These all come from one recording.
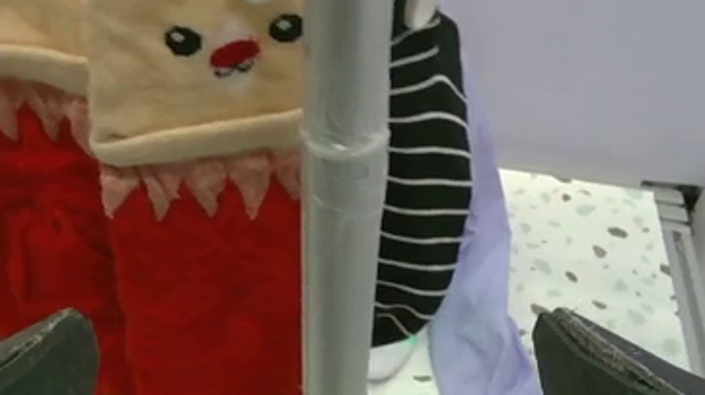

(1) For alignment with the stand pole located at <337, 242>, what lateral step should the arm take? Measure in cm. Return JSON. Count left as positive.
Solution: {"left_cm": -0.6}
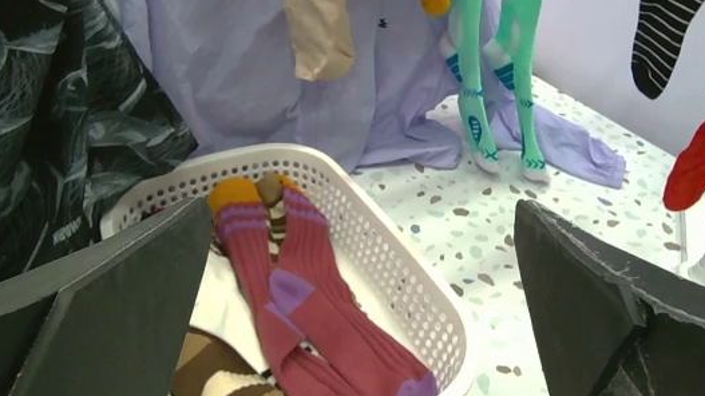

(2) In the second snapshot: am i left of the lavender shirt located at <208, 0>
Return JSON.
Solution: {"value": false}
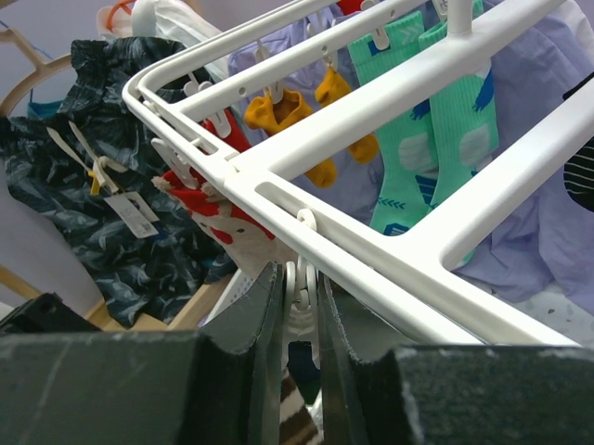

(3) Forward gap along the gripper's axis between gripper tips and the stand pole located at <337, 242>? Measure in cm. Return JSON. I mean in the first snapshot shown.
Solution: {"value_cm": 4.7}
